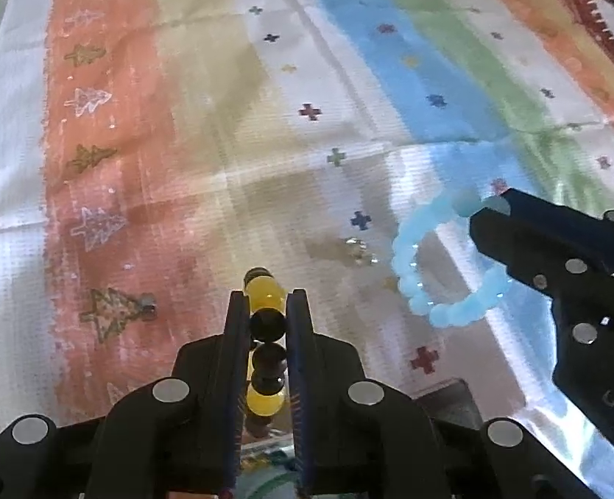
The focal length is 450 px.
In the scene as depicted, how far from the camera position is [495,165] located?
392mm

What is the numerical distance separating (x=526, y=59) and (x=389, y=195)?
347mm

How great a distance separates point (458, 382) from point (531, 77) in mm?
441

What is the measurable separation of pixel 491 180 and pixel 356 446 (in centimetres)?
35.6

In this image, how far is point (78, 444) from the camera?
0.070 metres

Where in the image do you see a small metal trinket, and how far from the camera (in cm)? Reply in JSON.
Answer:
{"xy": [358, 249], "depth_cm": 32.6}

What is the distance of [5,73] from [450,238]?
433mm

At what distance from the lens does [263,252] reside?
1.026 feet

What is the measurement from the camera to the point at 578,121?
1.533 feet

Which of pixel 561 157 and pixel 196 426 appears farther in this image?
pixel 561 157

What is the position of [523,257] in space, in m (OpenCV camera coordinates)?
(0.071, 0.004, 0.136)

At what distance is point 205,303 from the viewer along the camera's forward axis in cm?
28.9

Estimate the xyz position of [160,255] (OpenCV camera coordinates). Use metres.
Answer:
(-0.099, 0.005, 0.298)

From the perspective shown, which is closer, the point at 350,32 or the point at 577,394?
the point at 577,394

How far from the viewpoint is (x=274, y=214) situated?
32.8 centimetres

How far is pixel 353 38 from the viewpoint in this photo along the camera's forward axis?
451 millimetres

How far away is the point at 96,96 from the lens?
1.153 feet

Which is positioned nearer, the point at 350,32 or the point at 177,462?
the point at 177,462

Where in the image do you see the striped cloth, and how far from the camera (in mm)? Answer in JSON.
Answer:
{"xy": [126, 168], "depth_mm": 324}
